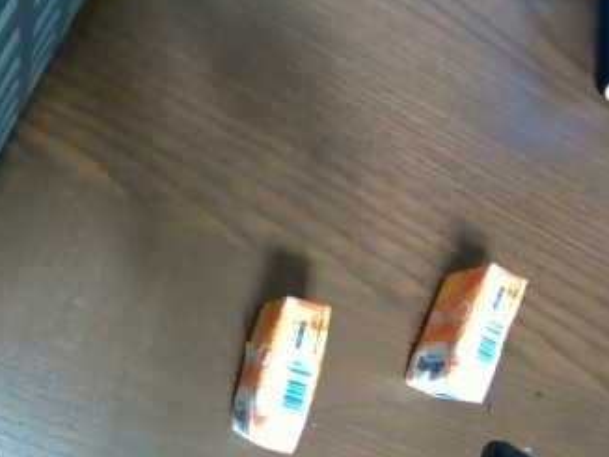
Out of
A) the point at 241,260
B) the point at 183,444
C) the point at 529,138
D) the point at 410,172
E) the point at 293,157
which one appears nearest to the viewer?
the point at 183,444

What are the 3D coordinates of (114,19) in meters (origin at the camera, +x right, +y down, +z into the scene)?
(-0.112, -0.122, 0.349)

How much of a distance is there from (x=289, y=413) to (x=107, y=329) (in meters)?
0.108

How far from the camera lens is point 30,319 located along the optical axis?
0.304 meters

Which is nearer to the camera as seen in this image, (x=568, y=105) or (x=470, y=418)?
(x=470, y=418)

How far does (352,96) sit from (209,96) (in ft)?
0.307

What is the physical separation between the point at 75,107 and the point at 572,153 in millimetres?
337

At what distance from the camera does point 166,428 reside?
319 millimetres

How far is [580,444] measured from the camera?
411mm

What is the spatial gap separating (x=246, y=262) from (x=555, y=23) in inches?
11.56

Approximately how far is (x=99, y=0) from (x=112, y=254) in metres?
0.150

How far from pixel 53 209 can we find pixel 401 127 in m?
0.223

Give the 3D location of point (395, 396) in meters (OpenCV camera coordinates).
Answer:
(0.054, 0.102, 0.371)

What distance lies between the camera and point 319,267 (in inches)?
14.46

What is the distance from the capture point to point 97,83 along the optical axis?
1.112 ft

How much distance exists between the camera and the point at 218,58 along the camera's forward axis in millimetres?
368

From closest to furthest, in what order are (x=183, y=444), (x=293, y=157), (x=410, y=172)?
(x=183, y=444)
(x=293, y=157)
(x=410, y=172)

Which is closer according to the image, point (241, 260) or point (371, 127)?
point (241, 260)

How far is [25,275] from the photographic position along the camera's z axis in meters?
0.306

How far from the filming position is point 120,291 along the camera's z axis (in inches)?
12.71

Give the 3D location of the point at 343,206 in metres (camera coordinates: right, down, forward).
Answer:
(0.023, -0.013, 0.380)

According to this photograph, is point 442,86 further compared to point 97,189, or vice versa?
point 442,86

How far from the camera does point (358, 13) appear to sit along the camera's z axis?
40.9 cm
